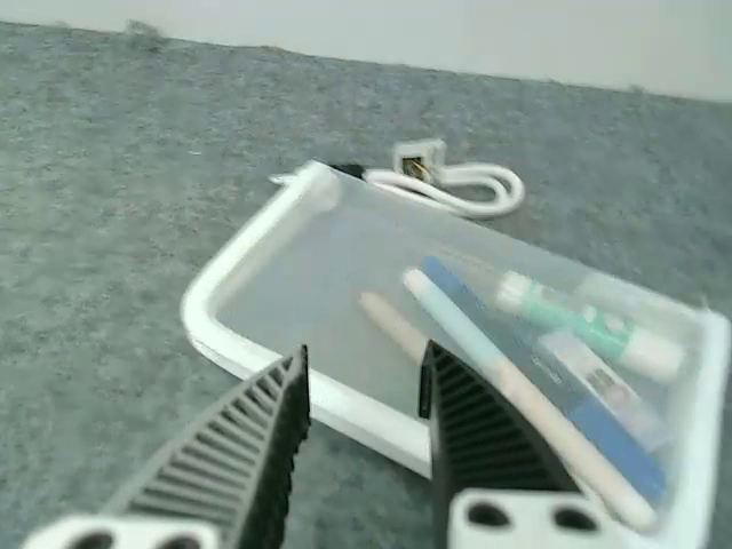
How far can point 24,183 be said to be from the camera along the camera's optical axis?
0.975 ft

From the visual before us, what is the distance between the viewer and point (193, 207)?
0.940ft

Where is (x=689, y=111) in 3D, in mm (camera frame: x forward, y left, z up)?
(410, -257, 132)

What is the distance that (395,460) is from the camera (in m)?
0.199

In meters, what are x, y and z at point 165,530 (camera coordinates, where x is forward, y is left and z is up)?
(0.071, 0.027, -0.035)

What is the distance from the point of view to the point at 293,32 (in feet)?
1.346

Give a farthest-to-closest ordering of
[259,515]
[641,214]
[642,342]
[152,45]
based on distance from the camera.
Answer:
[152,45] → [641,214] → [642,342] → [259,515]

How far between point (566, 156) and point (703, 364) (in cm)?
17.7

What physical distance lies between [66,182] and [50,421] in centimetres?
15.3

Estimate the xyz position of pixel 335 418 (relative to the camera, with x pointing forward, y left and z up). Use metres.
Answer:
(0.196, 0.011, -0.053)

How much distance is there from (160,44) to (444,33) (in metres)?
0.224

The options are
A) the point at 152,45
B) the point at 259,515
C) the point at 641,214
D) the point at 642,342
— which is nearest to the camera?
the point at 259,515

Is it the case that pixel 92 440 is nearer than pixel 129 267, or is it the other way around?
pixel 92 440

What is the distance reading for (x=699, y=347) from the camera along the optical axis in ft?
0.757

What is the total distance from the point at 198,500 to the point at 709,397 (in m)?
0.214

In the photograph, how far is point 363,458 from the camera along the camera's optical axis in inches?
7.93

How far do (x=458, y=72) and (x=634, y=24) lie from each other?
5.29 inches

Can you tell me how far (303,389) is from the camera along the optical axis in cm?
11.9

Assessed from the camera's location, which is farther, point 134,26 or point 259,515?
point 134,26

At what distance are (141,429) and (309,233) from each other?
0.419ft

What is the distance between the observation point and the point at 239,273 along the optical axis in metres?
0.248

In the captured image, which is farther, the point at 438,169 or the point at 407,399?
the point at 438,169

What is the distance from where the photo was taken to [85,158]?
0.314 metres
